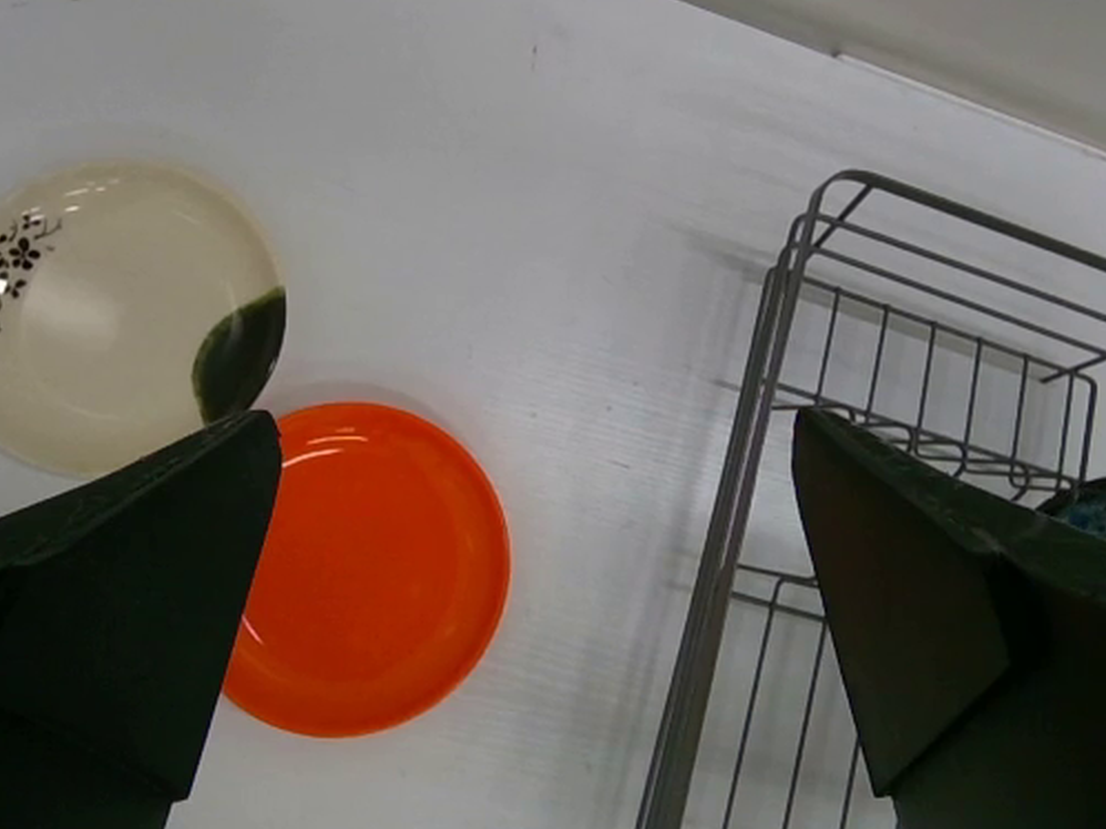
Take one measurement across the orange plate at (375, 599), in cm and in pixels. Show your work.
Real size ≈ 14.9 cm
Opposite edges: (344, 735), (412, 414)
Size in the image = √((412 − 344)² + (735 − 414)²) = 328 px
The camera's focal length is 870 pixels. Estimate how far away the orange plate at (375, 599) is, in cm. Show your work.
Distance from the camera = focal length × real size / size in the image = 870 × 14.9 / 328 = 39.5 cm
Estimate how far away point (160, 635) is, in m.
0.105
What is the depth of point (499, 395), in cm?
44.6
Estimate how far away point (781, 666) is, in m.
0.448
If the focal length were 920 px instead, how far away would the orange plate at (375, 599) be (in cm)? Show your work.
Distance from the camera = focal length × real size / size in the image = 920 × 14.9 / 328 = 41.8 cm
